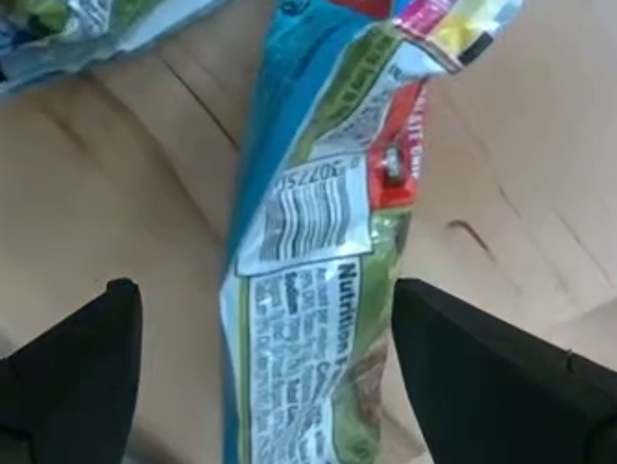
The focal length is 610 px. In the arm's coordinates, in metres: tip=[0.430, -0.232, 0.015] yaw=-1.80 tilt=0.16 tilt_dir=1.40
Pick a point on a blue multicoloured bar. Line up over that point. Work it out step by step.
Blue multicoloured bar: at (348, 232)
Spot straight below the gripper: (281, 310)
Offset right in the image: about 0.010 m
Offset up in the image: about 0.018 m
Image right, in the arm's axes = (cos(yaw), sin(yaw)) = (cos(-1.80), sin(-1.80)) = (-0.227, -0.974)
Image up, in the arm's axes = (-sin(yaw), cos(yaw)) = (0.974, -0.227)
Move = offset right * image right + offset up * image up = 0.010 * (-0.227, -0.974) + 0.018 * (0.974, -0.227) = (0.015, -0.014) m
New position = tip + move = (0.430, -0.232) + (0.015, -0.014) = (0.445, -0.246) m
Length of the move = sqrt(0.015^2 + (-0.014)^2) = 0.021 m
Lined up before the move (within 0.02 m)? 0.021 >= 0.02, so no
